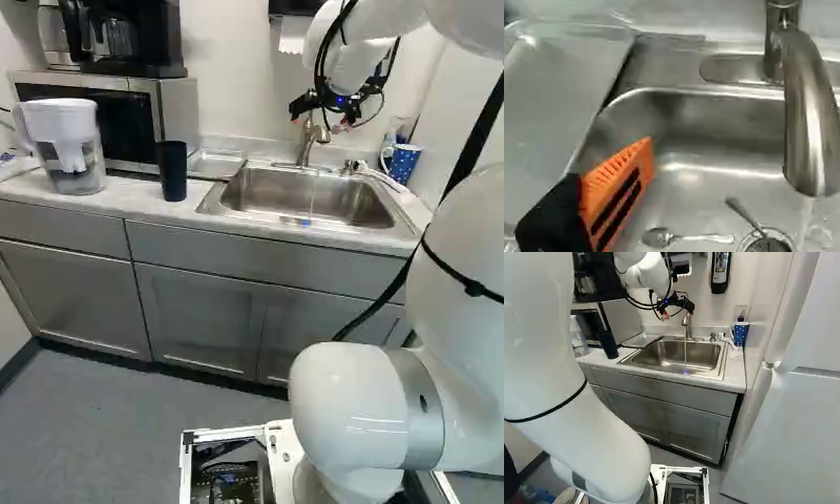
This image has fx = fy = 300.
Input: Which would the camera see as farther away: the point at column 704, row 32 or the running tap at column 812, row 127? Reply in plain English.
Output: My answer is the point at column 704, row 32.
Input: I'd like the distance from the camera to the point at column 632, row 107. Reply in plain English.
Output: Maybe 52.5 cm.
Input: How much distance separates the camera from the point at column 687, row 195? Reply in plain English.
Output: I'd estimate 62.8 cm.
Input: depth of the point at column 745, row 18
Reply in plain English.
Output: About 47.1 cm.
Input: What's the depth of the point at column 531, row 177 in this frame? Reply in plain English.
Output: About 48.6 cm from the camera.
